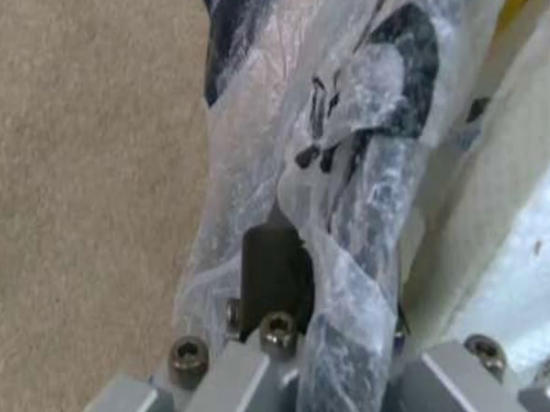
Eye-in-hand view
Next: depth of point (80, 214) minus depth of point (170, 399). I need it in centimetres.
Something like 25.8 cm.
Distance of point (340, 283) from the lens? I need it in centimetres.
It's about 9.9 cm away.
In this image, which is closer: point (102, 353) or point (331, 328)?
Point (331, 328) is the nearer one.
Calculate the distance from point (141, 351) to point (170, 399). I need it in centimetres.
Best guess: 27.9 cm.
